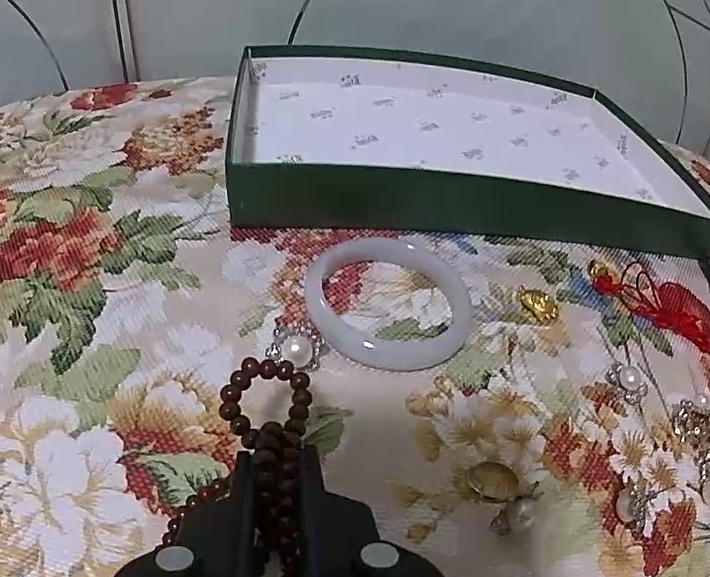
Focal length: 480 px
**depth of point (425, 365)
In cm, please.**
The depth is 17 cm.

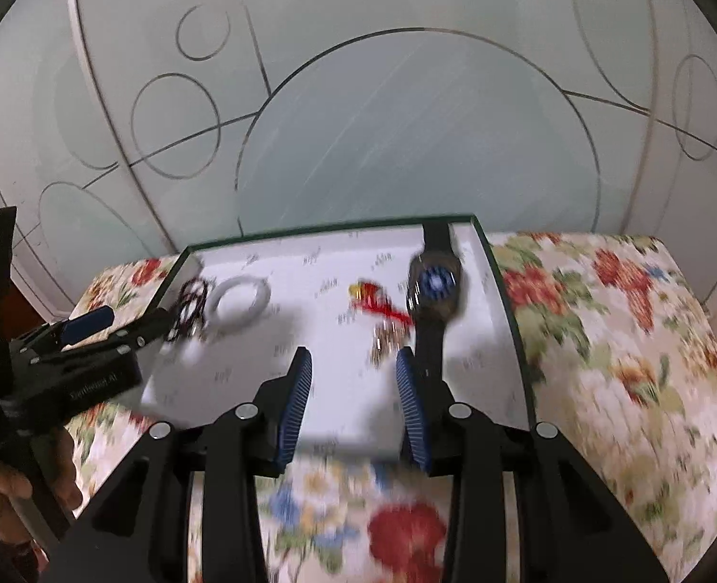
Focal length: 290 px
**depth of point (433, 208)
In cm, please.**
The depth is 33 cm.

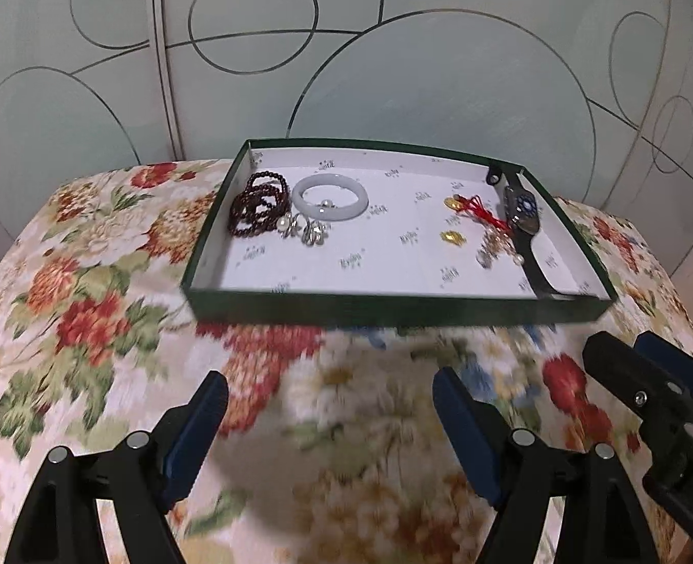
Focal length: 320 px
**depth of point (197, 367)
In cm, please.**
The depth is 16 cm.

